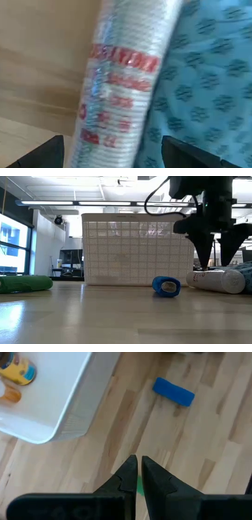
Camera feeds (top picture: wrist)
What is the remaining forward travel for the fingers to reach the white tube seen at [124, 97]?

1.7 centimeters ahead.

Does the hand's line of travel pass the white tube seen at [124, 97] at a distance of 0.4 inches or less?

nope

